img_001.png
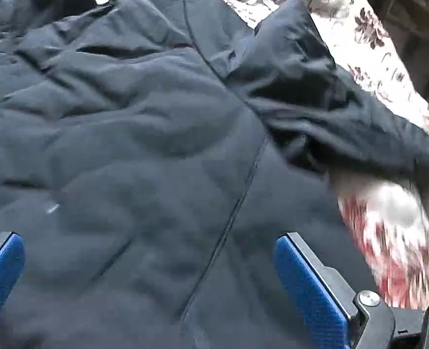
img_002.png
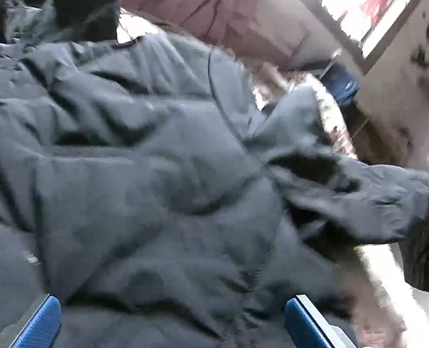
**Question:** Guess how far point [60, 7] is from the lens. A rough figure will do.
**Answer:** approx. 236 mm

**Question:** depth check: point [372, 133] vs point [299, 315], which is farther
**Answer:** point [372, 133]

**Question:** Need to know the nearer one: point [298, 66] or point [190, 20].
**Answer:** point [190, 20]

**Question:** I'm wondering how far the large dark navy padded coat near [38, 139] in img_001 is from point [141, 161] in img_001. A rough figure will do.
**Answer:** approx. 88 mm

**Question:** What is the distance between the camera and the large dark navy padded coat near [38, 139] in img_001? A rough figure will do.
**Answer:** approx. 215 mm

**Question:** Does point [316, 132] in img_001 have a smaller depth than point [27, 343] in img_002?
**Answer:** no

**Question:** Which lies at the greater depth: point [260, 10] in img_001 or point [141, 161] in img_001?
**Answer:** point [260, 10] in img_001

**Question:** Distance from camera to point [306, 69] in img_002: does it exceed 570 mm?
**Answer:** yes

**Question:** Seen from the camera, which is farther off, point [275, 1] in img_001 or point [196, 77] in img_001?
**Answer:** point [275, 1] in img_001

